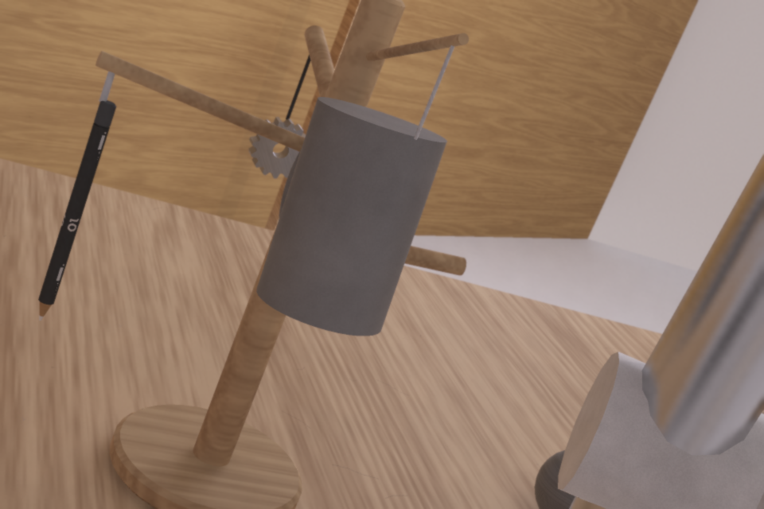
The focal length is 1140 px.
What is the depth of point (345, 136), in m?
0.52
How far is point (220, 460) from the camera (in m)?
0.67
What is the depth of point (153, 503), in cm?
62.8
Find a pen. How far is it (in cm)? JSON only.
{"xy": [76, 205], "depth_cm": 58.8}
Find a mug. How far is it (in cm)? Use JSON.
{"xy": [348, 217], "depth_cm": 52.2}
